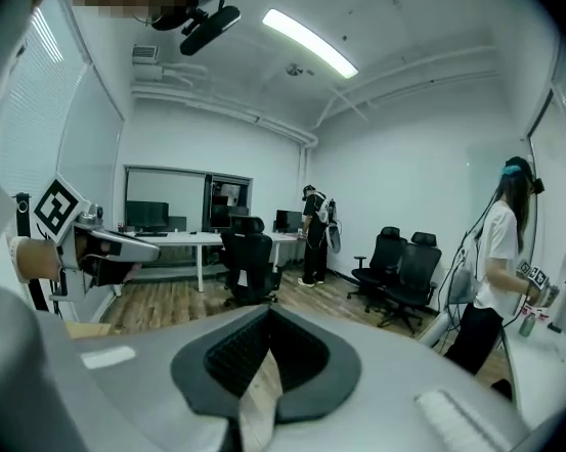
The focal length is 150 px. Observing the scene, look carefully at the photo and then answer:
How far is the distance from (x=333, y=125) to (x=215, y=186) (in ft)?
9.140

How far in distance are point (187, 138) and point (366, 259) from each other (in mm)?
3627

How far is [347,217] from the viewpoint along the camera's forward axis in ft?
9.293

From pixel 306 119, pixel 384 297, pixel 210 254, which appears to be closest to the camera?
pixel 384 297

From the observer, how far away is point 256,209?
293.7cm

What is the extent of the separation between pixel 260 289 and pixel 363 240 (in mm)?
2031

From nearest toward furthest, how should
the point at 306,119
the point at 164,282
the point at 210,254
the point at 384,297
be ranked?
the point at 164,282, the point at 384,297, the point at 210,254, the point at 306,119

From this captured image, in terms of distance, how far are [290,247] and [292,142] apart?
7.753 ft

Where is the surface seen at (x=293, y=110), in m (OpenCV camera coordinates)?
(0.262, -2.502, 2.931)

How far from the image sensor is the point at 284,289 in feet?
7.663

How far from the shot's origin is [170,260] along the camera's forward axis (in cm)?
244.0

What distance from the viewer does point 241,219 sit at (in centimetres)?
122.2

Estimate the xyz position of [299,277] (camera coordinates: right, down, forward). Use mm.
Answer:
(318, 977, 2840)

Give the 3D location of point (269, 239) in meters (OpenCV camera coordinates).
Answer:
(-0.108, 0.114, 1.258)

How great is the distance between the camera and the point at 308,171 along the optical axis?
349.3cm

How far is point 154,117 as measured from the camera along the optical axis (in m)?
1.665

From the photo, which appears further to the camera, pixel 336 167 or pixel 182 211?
pixel 336 167

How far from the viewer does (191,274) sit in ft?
7.605

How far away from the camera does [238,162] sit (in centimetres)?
262.9

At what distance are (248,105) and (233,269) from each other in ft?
8.457

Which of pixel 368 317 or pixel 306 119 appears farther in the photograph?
pixel 306 119

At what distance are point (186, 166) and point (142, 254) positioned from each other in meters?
2.594
